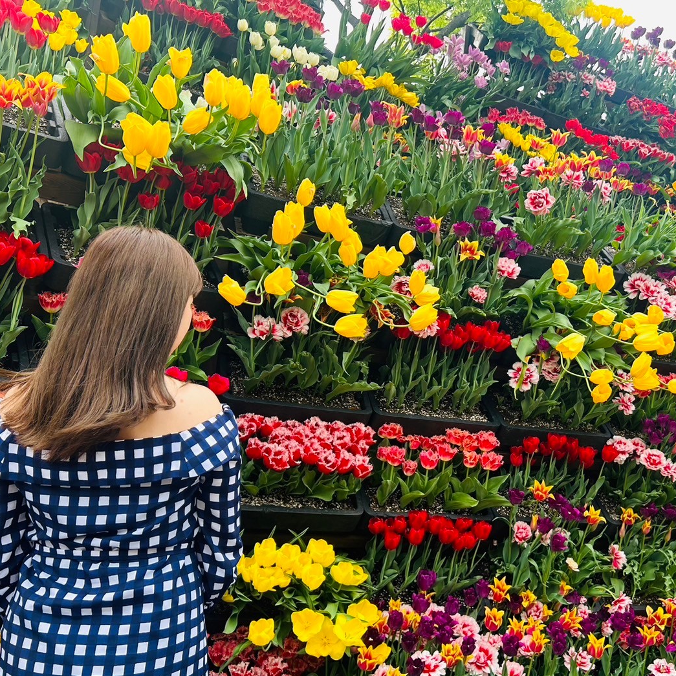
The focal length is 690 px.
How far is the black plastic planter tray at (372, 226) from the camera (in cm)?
294.3
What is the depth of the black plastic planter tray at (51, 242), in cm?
237.6
